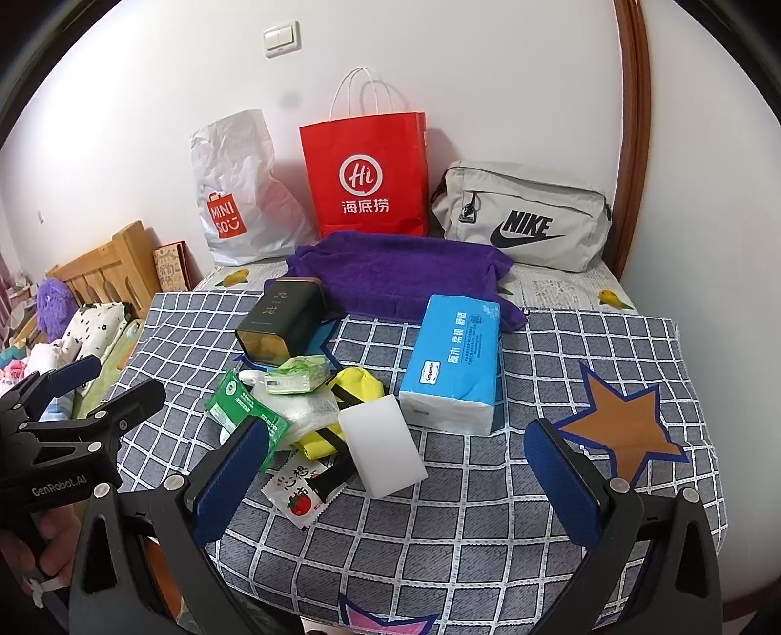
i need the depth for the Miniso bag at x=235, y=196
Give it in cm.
47.1 centimetres.
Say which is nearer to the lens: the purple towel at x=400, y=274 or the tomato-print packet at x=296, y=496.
The tomato-print packet.
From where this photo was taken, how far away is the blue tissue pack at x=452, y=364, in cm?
27.8 centimetres.
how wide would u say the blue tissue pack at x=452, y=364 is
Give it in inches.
3.4 inches.
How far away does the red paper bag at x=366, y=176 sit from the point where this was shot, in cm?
51.3 centimetres.
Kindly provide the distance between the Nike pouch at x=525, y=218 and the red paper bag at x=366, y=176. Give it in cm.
30.5 centimetres.
